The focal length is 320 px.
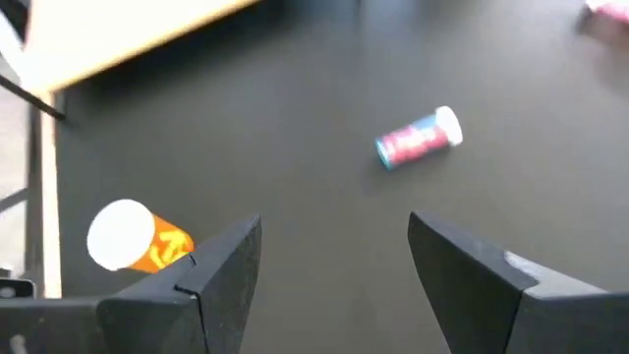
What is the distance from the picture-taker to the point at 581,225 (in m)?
0.22

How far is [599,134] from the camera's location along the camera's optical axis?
242 millimetres

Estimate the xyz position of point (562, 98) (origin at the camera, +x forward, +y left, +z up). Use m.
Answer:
(0.261, -0.206, 0.064)

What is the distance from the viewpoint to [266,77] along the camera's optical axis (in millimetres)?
346

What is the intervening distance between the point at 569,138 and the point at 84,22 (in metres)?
0.52

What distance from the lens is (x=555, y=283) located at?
60mm

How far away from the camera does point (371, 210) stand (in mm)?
255

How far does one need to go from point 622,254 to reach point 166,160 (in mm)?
375

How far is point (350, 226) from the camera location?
25.3 cm

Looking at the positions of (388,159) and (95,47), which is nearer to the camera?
(388,159)

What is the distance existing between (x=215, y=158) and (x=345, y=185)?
0.13 m

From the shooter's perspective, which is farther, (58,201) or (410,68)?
(58,201)

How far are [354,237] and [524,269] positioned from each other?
0.608 feet

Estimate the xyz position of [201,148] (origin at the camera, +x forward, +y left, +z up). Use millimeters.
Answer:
(321, 111, 27)

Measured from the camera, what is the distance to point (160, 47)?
408 millimetres

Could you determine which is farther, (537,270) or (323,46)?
(323,46)

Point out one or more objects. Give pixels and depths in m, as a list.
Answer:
- medicine bottles (418, 138): 0.254 m

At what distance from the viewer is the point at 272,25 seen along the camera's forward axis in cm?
38.1
